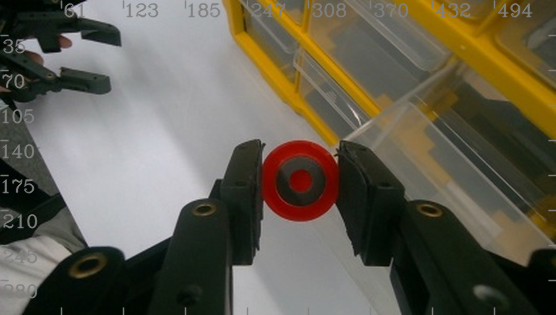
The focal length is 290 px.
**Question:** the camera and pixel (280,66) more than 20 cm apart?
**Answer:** Yes.

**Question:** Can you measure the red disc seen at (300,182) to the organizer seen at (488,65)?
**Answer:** I get 11.3 cm.

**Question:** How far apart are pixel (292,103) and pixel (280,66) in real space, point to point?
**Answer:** Roughly 5.0 cm.

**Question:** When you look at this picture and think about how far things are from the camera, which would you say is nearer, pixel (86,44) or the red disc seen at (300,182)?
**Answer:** The red disc seen at (300,182).

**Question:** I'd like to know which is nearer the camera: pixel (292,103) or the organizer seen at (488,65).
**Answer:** The organizer seen at (488,65), it seems.

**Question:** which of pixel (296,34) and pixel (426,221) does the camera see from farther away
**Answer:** pixel (296,34)

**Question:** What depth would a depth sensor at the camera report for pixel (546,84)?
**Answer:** Estimated at 12.8 cm.

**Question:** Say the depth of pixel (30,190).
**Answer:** Pixel (30,190) sits about 50.3 cm away.

